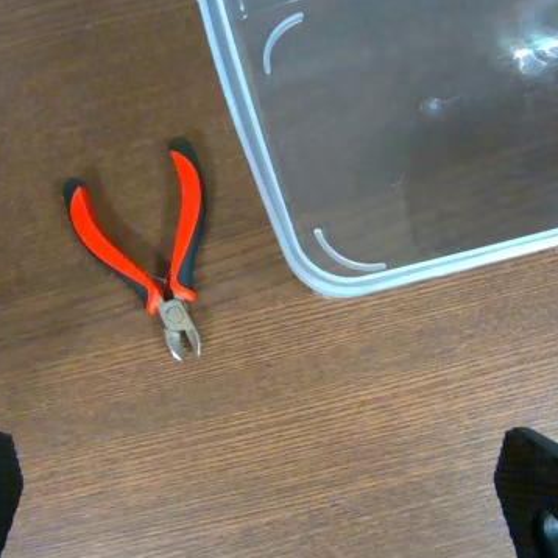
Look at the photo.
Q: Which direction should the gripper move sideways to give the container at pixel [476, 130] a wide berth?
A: Left
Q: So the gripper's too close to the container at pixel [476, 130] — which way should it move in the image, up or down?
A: Down
